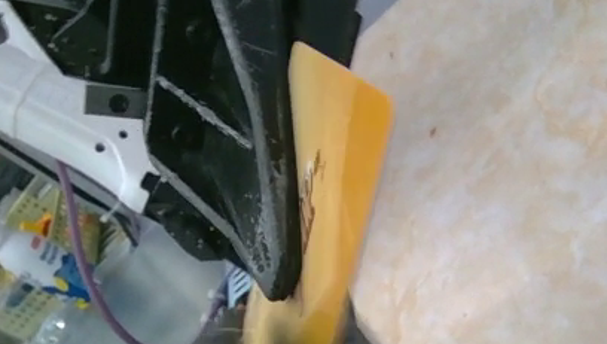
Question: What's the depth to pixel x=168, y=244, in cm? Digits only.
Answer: 78.6

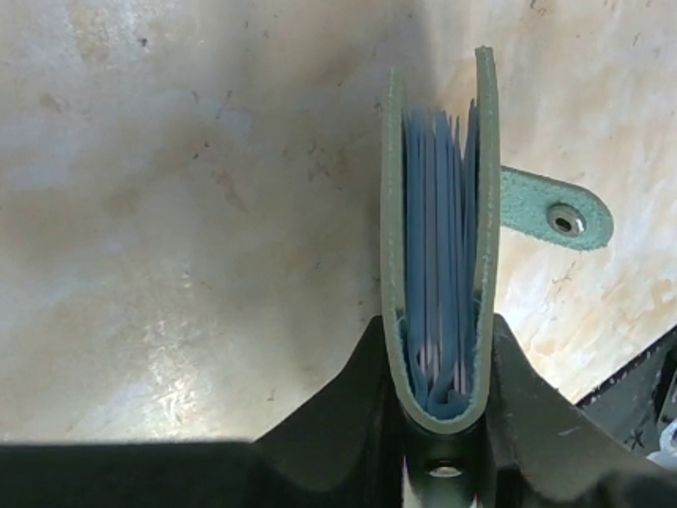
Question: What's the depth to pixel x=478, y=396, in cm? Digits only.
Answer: 9.3

